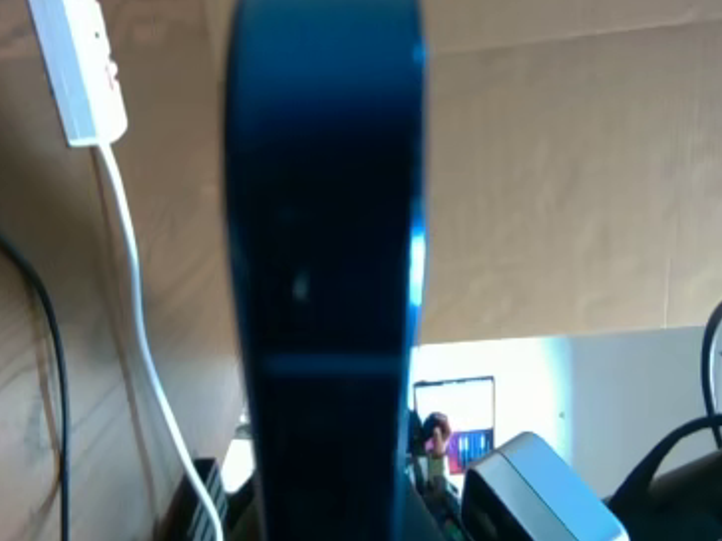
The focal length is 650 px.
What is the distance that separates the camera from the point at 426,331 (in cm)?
97.5

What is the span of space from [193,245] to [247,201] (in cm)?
67.3

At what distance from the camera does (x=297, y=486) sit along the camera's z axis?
5.5 cm

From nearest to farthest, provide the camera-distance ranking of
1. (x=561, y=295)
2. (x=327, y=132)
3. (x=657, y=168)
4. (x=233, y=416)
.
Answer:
1. (x=327, y=132)
2. (x=233, y=416)
3. (x=657, y=168)
4. (x=561, y=295)

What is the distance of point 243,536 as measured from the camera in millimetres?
68

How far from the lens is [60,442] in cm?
39.9

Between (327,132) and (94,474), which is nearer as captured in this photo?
(327,132)

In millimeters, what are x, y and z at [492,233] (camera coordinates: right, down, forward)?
(181, -51, 905)

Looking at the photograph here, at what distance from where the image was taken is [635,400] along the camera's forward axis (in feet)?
11.454

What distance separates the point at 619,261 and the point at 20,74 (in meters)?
0.776

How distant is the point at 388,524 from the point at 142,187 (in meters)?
0.551

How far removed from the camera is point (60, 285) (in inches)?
16.47

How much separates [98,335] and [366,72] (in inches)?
18.26

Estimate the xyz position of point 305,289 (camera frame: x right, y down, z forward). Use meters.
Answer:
(-0.004, 0.001, 0.047)

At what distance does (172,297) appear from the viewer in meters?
0.612

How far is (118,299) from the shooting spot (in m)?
0.501

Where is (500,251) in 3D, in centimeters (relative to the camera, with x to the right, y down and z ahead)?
(19.4, -2.7, 91.5)

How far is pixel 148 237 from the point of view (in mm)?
569

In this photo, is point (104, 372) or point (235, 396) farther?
point (235, 396)

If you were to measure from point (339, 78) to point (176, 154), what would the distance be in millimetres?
656

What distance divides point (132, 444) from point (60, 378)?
0.118 m

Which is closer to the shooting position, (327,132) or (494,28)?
(327,132)

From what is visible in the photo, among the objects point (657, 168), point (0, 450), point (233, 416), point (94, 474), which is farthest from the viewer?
point (657, 168)
